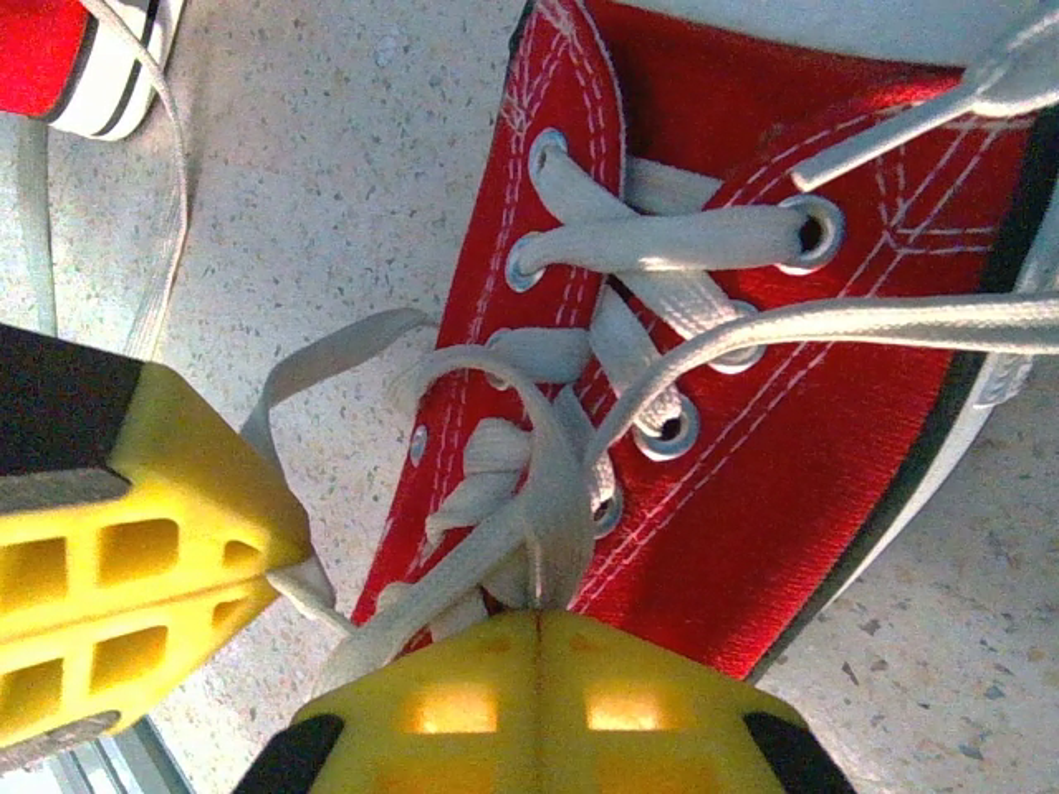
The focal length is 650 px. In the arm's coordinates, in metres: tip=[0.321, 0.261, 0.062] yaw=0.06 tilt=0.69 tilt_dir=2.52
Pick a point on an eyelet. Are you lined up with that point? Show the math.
Eyelet: at (824, 215)
Spot straight below the gripper: (582, 617)
Error right in the image ≈ 0.036 m
Error up in the image ≈ 0.059 m
Image right, in the arm's axes = (cos(yaw), sin(yaw)) = (cos(0.06), sin(0.06)) = (0.998, 0.060)
Image up, in the arm's axes = (-sin(yaw), cos(yaw)) = (-0.060, 0.998)
Move = error right × image right + error up × image up = 0.036 × (0.998, 0.060) + 0.059 × (-0.060, 0.998) = (0.032, 0.061) m
New position = tip + move = (0.321, 0.261) + (0.032, 0.061) = (0.353, 0.322) m
Length of the move = √(0.032² + 0.061²) = 0.069 m
Lined up (within 0.02 m)? 0.069 ≥ 0.02, so no
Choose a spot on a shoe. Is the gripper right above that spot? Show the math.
Shoe: at (689, 409)
Spot straight below the gripper: (582, 617)
Error right in the image ≈ 0.018 m
Error up in the image ≈ 0.034 m
Image right, in the arm's axes = (cos(yaw), sin(yaw)) = (cos(0.06), sin(0.06)) = (0.998, 0.060)
Image up, in the arm's axes = (-sin(yaw), cos(yaw)) = (-0.060, 0.998)
Move = error right × image right + error up × image up = 0.018 × (0.998, 0.060) + 0.034 × (-0.060, 0.998) = (0.016, 0.035) m
New position = tip + move = (0.321, 0.261) + (0.016, 0.035) = (0.337, 0.296) m
Length of the move = √(0.016² + 0.035²) = 0.038 m
Lined up (within 0.02 m)? 0.038 ≥ 0.02, so no
